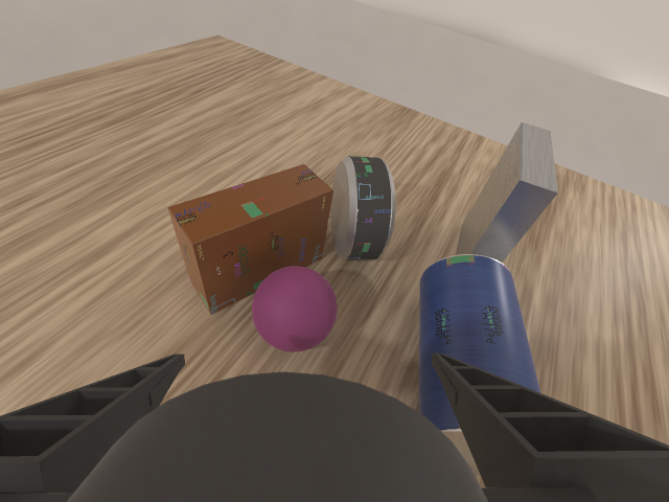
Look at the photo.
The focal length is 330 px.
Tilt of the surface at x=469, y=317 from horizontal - 26 deg
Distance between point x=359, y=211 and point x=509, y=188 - 10 cm
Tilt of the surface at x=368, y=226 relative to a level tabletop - 66 deg
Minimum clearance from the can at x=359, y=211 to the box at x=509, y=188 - 6 cm
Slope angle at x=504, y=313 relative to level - 12 deg
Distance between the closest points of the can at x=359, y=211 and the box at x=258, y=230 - 1 cm
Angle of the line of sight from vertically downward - 43 deg
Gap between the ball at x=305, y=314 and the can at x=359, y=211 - 3 cm
